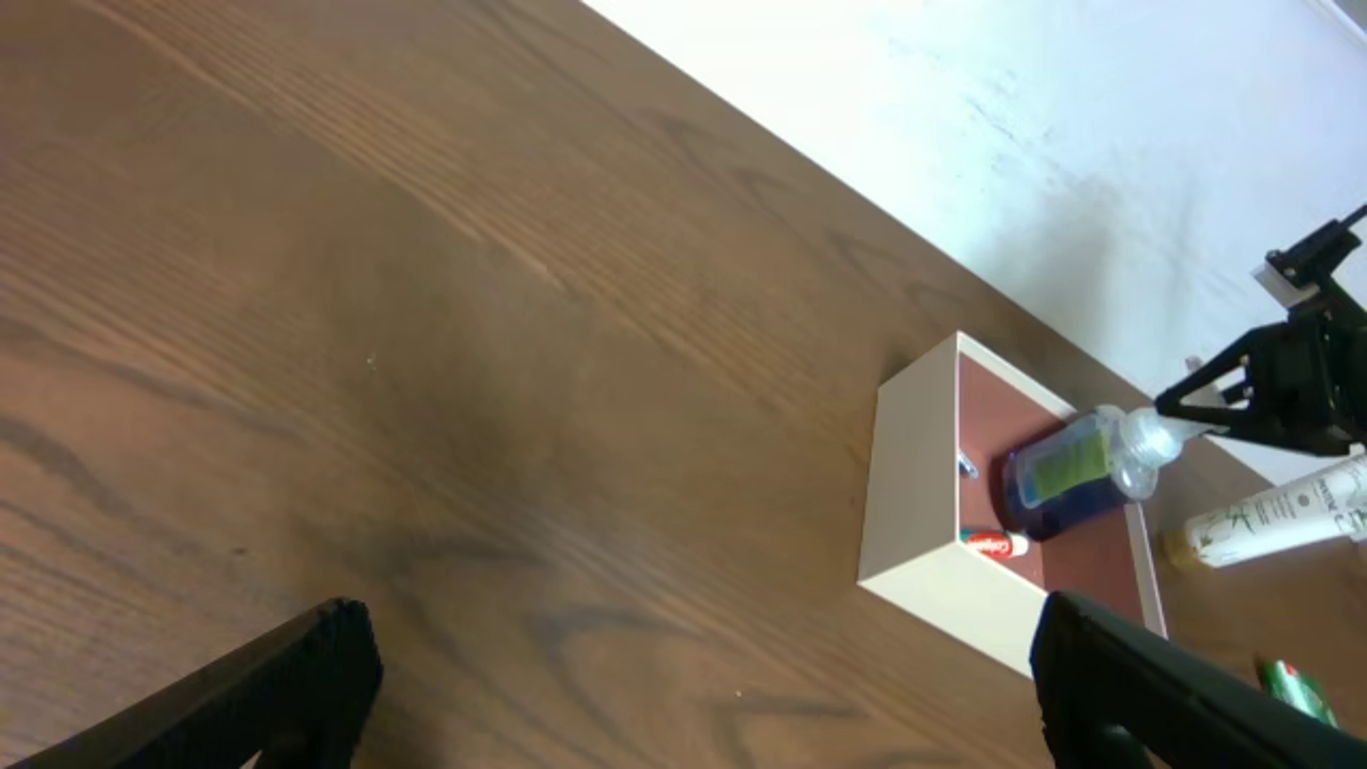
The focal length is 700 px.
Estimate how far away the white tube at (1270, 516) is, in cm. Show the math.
True span ≈ 4.8 cm
Edges: (1262, 494), (1282, 548)
Span in the image = √((1282 − 1262)² + (548 − 494)²) = 58 px
Distance from the camera = focal length × true span ÷ span in the image = 700 × 4.8 ÷ 58 = 57.9 cm
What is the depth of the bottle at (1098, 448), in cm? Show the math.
True span ≈ 7.0 cm
Edges: (1085, 415), (1121, 504)
Span in the image = √((1121 − 1085)² + (504 − 415)²) = 96 px
Distance from the camera = focal length × true span ÷ span in the image = 700 × 7.0 ÷ 96 = 51.0 cm
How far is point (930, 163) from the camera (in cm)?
70.1
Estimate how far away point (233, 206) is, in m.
0.391
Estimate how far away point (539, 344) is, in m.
0.447
